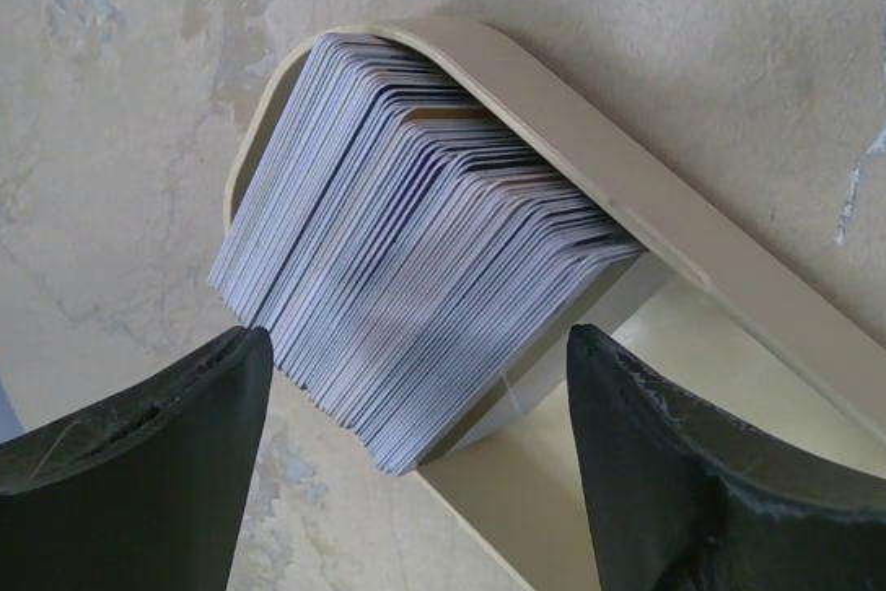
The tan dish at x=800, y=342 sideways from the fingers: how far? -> right: 0.076 m
